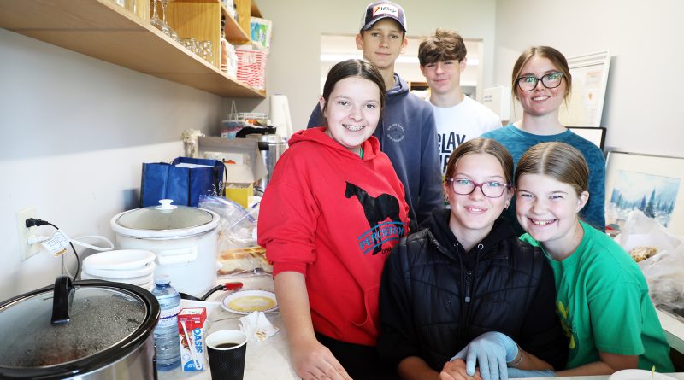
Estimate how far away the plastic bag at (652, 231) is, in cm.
178.1
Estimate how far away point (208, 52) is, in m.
1.874
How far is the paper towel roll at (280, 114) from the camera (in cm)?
358.4
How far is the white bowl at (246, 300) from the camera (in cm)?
126.2
